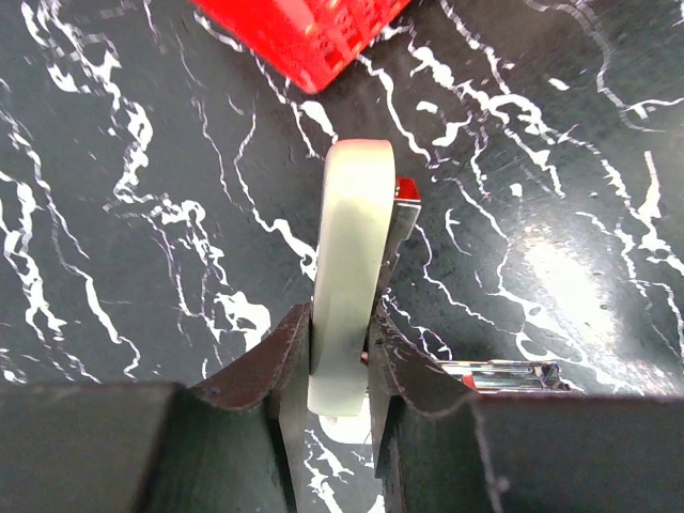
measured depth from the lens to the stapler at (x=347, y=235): 104 millimeters
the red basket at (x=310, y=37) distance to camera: 186 millimeters
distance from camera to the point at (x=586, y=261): 216 millimeters
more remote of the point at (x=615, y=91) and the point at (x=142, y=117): the point at (x=142, y=117)
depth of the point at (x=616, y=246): 213 millimeters
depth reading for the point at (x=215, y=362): 265 millimeters
